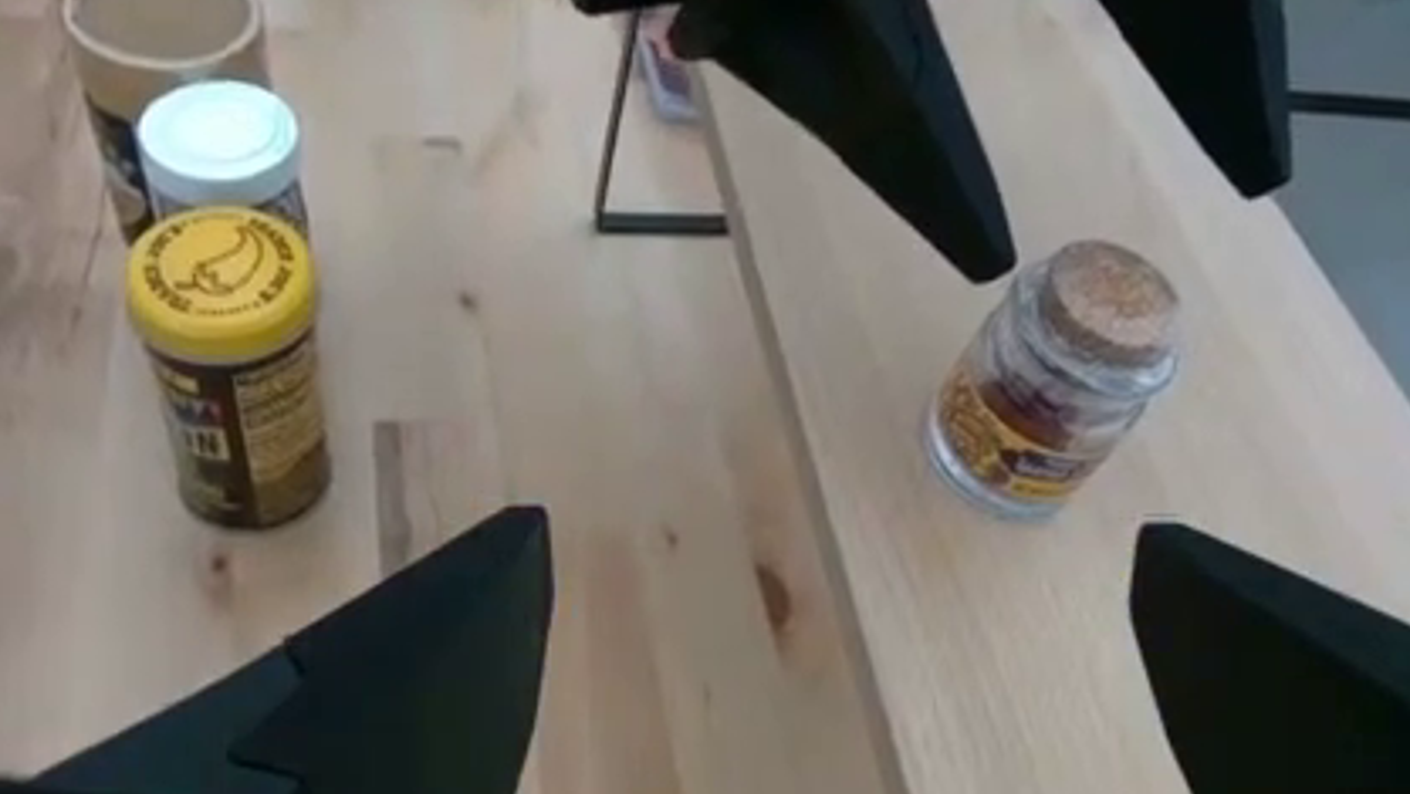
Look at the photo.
If a reach ended at the cork stopper @ (1103, 288) instead of the yellow-lidded jar @ (218, 271), which way must the arm go to fix it, right or left?
Left.
Suppose you stand behind the camera facing the same way. Which shoulder, left or right, is the small jar @ (1066, 366) farther from?
Left.
Bucketing x into two bins where bin 0 is the left half, which does the yellow-lidded jar @ (218, 271) fall in, column 1 or column 0?
Column 0.
